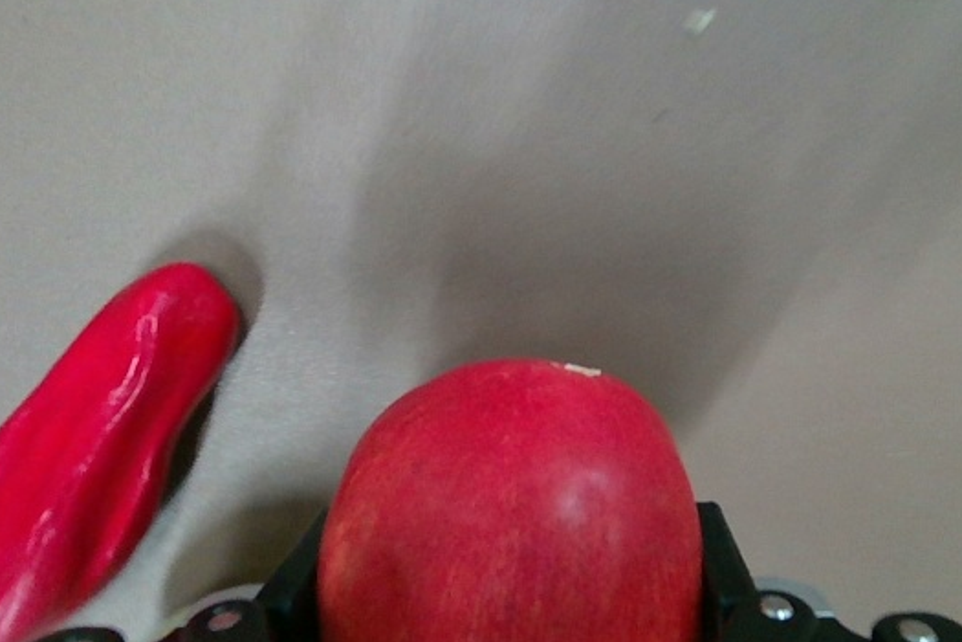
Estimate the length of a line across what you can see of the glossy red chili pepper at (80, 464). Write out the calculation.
Physical size ≈ 3.8 cm
Opposite edges: (16, 409), (148, 523)
Size in pixels = √((148 - 16)² + (523 - 409)²) = 174 px
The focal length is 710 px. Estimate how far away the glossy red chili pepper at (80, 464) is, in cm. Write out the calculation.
Depth = focal length × physical size / size in pixels = 710 × 3.8 / 174 = 15.5 cm
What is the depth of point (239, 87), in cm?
16.2
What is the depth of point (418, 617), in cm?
11.7
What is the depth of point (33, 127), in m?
0.160
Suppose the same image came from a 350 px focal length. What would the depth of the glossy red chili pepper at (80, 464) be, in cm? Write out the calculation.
Depth = focal length × physical size / size in pixels = 350 × 3.8 / 174 = 7.6 cm
